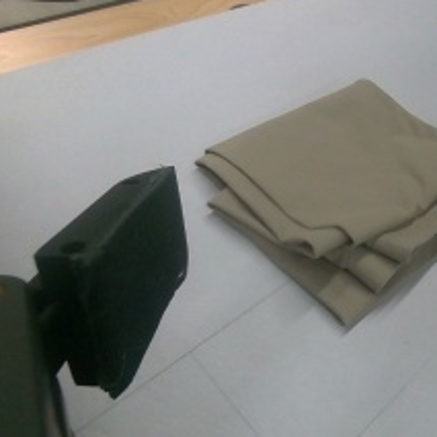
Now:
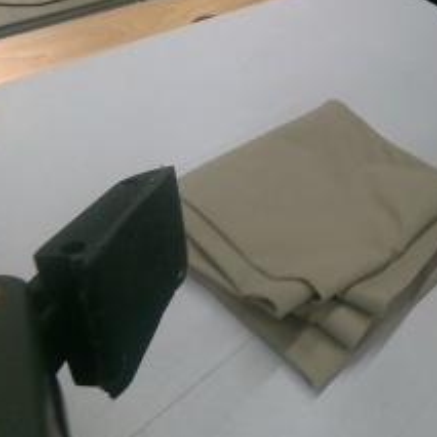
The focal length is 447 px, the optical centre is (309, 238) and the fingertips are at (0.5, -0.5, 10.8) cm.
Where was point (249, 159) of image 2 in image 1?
[286, 127]
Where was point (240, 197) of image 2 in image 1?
[278, 160]
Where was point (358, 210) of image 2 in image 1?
[385, 175]
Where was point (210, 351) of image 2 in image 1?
[250, 291]
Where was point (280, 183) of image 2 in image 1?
[314, 150]
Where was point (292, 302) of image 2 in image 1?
[327, 245]
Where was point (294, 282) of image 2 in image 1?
[329, 229]
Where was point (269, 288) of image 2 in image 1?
[306, 235]
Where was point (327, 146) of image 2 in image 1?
[357, 119]
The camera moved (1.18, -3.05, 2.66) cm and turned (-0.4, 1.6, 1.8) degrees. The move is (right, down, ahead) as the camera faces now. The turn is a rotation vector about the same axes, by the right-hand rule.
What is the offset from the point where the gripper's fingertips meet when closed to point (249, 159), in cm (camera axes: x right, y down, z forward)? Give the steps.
Match in image 1: (286, 127)
Lens distortion: small
With the camera's turn undone = (286, 127) rotated by (0.4, -1.6, -1.8) degrees = (270, 124)
Shift in y = 124 - 159 = -35 px
Pixels from centre = 124 - 238 = -114 px
Depth = (focal length × move down - pixels from centre × move ahead) / shift = (447 × (-3.05) - (-114) × 2.66) / (-35) = (-1363.35 - (-303.24)) / (-35) = -1060.11 / (-35) = 30.3 cm
Right of the camera = (x - centre x) × depth / focal length = (249 - 309) × 30.3 / 447 = -4.1 cm
Down from the camera = (y - centre y) × depth / focal length = (159 - 238) × 30.3 / 447 = -5.4 cm
From the fingertips = (right, down, depth) - fingertips = (-4.1, -5.4, 30.3) - (0.5, -0.5, 10.8) = (-4.6, -4.9, 19.5) cm
Would closing now pinch that exact spot? no
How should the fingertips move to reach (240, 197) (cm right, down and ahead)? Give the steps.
Match in image 1: (278, 160)
Lens distortion: small
With the camera's turn undone = (278, 160) rotated by (0.4, -1.6, -1.8) degrees = (263, 158)
Shift in y = 158 - 197 = -39 px
Pixels from centre = 158 - 238 = -80 px
Depth = (focal length × move down - pixels from centre × move ahead) / shift = (447 × (-3.05) - (-80) × 2.66) / (-39) = (-1363.35 - (-212.8)) / (-39) = -1150.55 / (-39) = 29.5 cm
Right of the camera = (x - centre x) × depth / focal length = (240 - 309) × 29.5 / 447 = -4.6 cm
Down from the camera = (y - centre y) × depth / focal length = (197 - 238) × 29.5 / 447 = -2.7 cm
From the fingertips = (right, down, depth) - fingertips = (-4.6, -2.7, 29.5) - (0.5, -0.5, 10.8) = (-5.1, -2.2, 18.7) cm
Would closing now pinch that exact spot? no
